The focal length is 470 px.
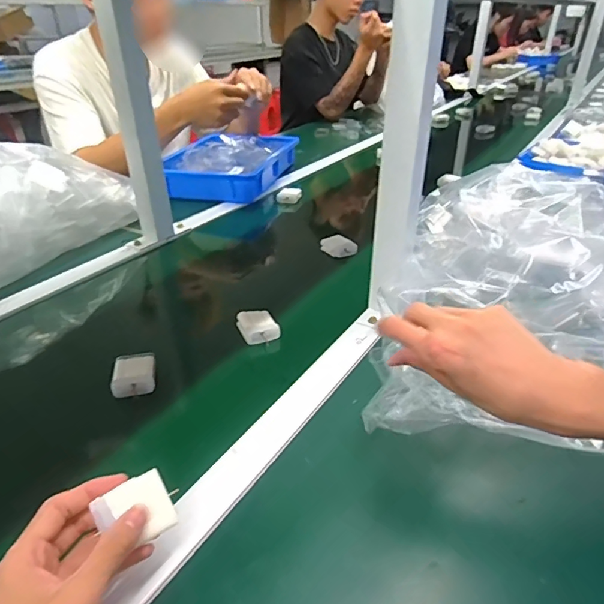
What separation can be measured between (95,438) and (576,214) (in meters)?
1.043

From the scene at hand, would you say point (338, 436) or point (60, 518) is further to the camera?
point (338, 436)

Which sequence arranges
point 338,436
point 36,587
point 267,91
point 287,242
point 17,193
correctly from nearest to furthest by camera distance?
point 36,587 → point 338,436 → point 17,193 → point 267,91 → point 287,242

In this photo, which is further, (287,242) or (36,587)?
(287,242)

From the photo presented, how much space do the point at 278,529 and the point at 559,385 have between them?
24.2cm

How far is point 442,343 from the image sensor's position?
0.350 meters

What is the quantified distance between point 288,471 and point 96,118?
0.956m

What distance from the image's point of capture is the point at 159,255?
0.858 meters

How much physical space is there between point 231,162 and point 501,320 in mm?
949

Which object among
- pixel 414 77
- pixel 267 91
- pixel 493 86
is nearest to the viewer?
pixel 414 77

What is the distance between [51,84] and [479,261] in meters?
0.962

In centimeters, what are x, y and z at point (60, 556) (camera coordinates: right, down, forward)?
(-15.8, 16.7, 30.1)

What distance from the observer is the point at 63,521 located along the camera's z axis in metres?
0.302

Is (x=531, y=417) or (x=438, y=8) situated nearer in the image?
(x=531, y=417)

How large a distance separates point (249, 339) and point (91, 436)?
27.24 inches

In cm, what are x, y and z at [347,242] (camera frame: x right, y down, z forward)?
(7.5, -9.5, 78.1)

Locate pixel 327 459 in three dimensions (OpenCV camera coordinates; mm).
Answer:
(23, 145, 423)

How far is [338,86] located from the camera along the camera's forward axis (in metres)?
1.649

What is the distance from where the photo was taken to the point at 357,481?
41.2cm

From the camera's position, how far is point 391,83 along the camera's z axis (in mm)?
508

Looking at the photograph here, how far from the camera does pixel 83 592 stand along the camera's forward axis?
258 millimetres

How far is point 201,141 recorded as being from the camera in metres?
1.177

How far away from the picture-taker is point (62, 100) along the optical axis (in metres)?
1.041
